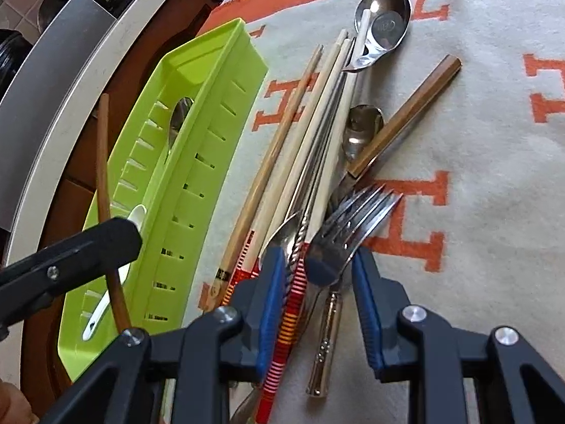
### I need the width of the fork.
The fork is roughly 1.8 centimeters across.

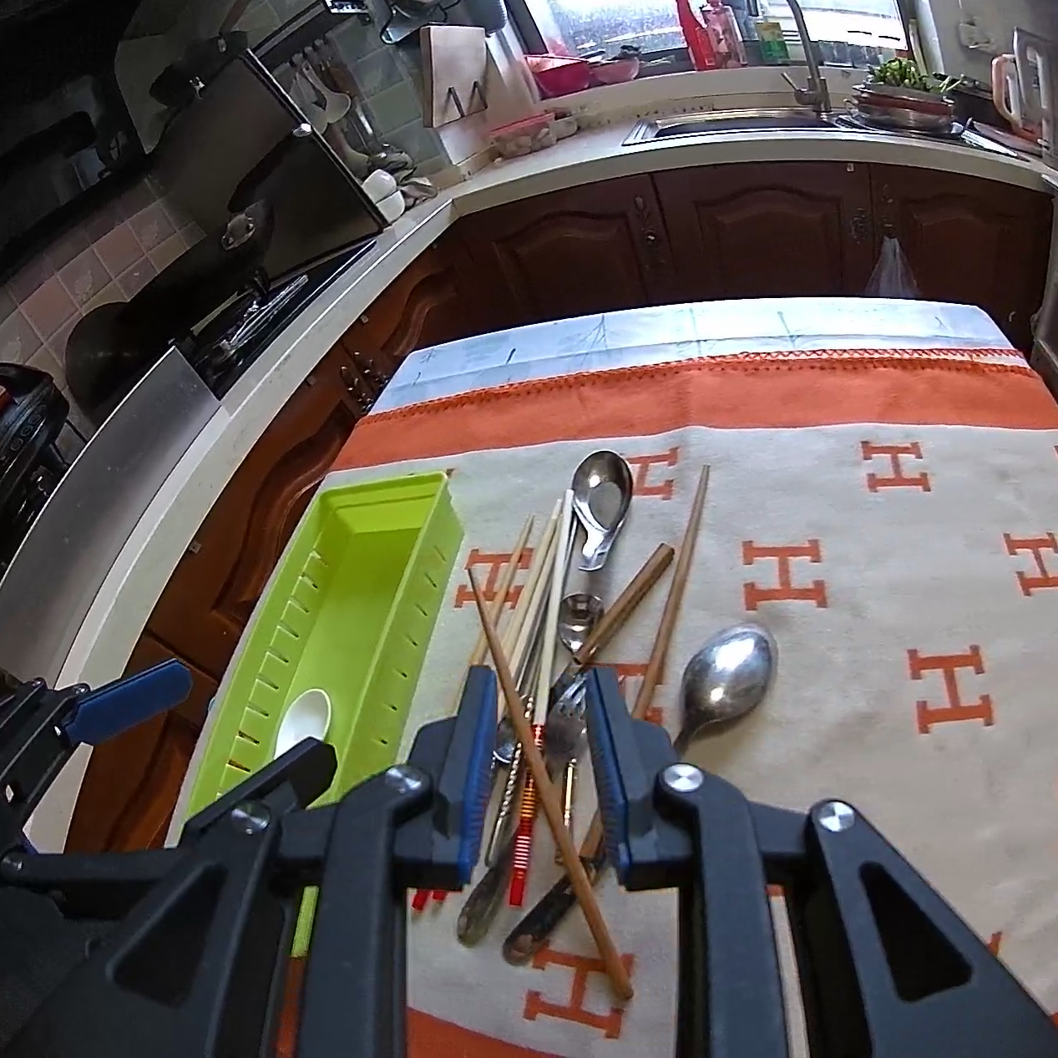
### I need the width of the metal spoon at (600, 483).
The metal spoon at (600, 483) is roughly 3.3 centimeters across.

